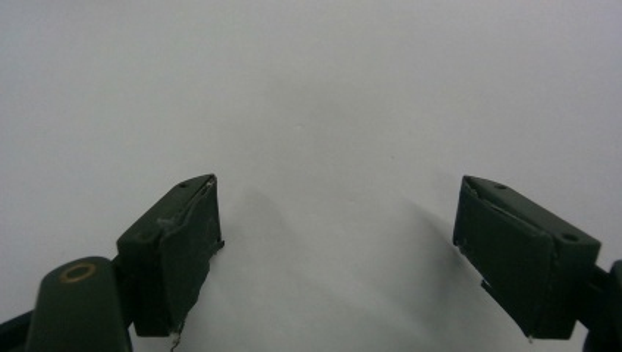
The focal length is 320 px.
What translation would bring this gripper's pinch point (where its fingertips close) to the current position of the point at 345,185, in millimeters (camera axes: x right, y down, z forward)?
(4, -3, 8)

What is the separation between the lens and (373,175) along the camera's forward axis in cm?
12.3

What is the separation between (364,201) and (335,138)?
0.030 metres

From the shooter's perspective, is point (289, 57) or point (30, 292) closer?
point (30, 292)

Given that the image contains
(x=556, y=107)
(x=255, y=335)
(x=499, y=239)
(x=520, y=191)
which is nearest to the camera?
(x=499, y=239)

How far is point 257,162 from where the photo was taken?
124 millimetres

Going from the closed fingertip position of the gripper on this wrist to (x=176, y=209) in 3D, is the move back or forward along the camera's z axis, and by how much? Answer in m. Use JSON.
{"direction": "back", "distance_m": 0.043}

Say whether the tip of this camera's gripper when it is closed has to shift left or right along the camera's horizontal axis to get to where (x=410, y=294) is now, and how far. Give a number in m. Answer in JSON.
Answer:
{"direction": "right", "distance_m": 0.023}

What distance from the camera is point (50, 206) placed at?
0.112 m

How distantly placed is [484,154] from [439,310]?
0.215ft

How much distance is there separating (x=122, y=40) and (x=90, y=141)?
5.9 centimetres

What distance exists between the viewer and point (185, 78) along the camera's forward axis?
14.3 centimetres

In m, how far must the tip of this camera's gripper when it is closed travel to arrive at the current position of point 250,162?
0.036

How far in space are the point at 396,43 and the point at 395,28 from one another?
0.012 meters

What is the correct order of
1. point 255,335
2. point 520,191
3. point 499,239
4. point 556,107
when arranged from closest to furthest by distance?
point 499,239, point 255,335, point 520,191, point 556,107

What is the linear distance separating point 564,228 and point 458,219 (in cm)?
2.8

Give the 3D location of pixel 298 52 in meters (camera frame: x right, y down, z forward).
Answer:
(-0.006, -0.060, 0.154)

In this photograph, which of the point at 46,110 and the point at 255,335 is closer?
the point at 255,335

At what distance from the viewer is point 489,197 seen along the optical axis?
7.8 cm

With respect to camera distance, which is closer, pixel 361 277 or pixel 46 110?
pixel 361 277

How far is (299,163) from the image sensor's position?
12.4 centimetres

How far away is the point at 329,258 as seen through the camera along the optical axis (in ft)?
0.350

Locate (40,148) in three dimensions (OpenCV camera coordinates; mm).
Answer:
(-104, -10, 122)

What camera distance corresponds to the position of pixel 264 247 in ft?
0.354

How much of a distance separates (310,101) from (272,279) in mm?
76

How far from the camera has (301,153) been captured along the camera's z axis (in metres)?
0.127

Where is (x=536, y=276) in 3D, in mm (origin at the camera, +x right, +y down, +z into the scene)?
(45, 20, 62)
